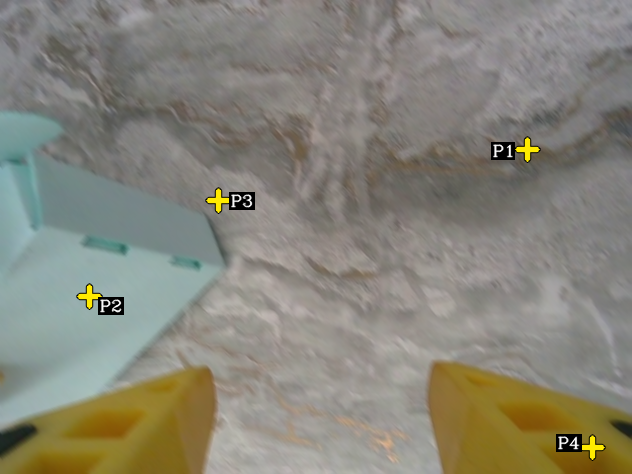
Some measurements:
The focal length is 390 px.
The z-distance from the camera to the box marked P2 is eighteen centimetres.
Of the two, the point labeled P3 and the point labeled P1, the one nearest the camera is the point labeled P1.
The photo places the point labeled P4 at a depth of six centimetres.
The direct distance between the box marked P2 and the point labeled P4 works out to nineteen centimetres.
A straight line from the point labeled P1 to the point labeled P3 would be seventeen centimetres long.
